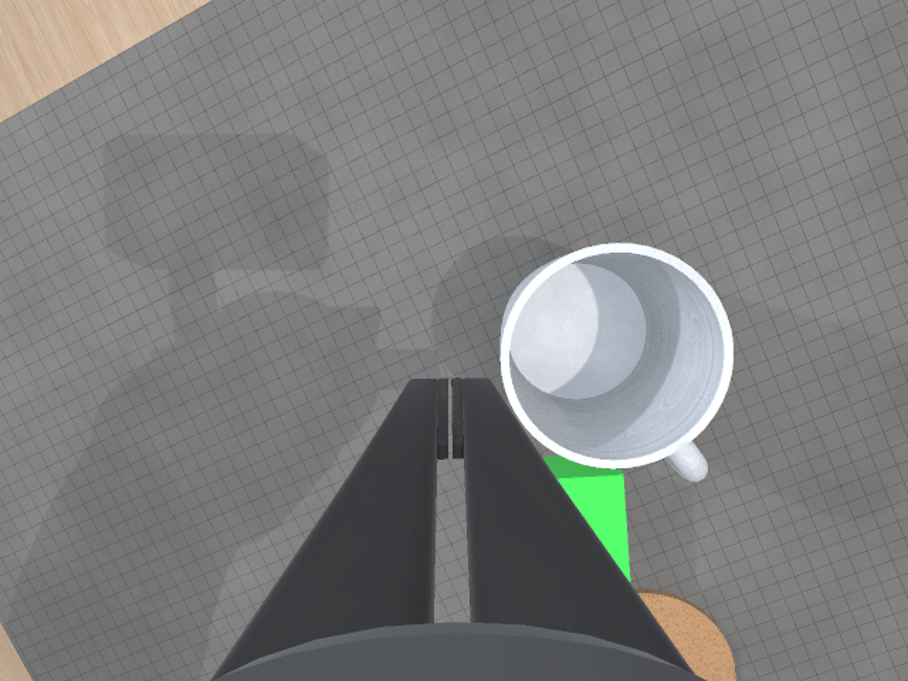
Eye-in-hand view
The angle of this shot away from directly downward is 8°.
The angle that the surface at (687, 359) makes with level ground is 90°.
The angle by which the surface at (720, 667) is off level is 0°.
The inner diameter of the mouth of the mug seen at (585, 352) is 6.8 centimetres.
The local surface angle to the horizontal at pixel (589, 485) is 1°.
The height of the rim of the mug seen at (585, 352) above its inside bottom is 8.3 centimetres.
